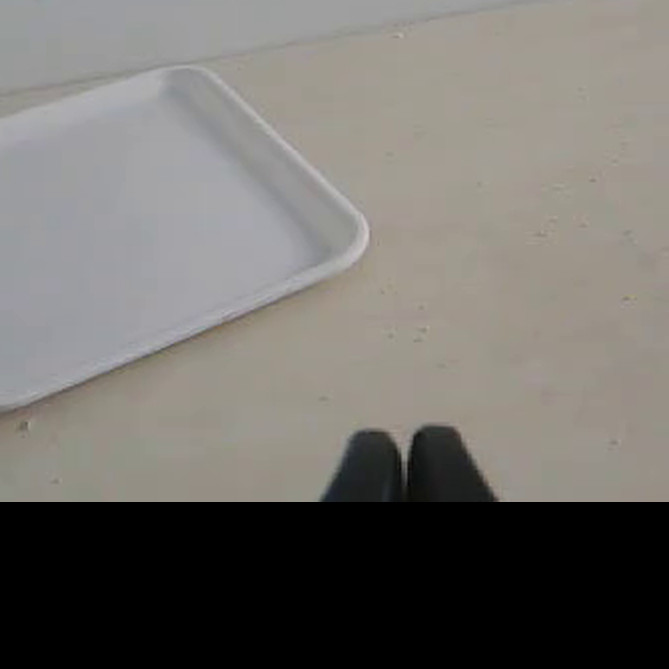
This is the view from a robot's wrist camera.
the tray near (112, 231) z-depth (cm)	50
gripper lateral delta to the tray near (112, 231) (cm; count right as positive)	-15
